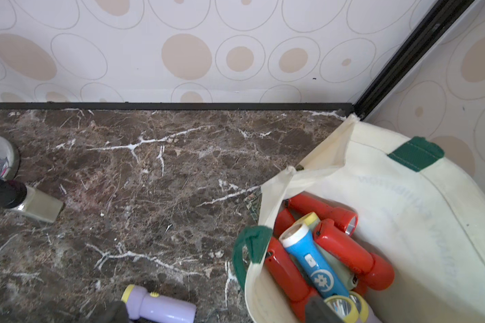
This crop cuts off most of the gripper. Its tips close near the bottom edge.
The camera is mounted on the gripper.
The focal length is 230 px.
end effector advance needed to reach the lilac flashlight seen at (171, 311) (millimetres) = 177
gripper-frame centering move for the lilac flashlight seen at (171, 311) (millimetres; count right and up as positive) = (-74, -251)
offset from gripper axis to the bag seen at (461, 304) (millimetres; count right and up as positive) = (282, -150)
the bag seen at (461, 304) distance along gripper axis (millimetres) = 116
